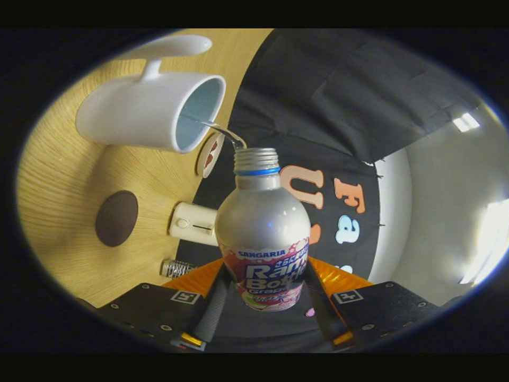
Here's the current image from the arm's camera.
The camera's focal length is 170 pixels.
Width across the silver bottle at (262, 222), please. Use millimeters. Number only.
Answer:
57
Give an estimate of the distance between the white mug at (149, 109) and the silver bottle at (262, 222). Use millimeters. Number only.
Answer:
94
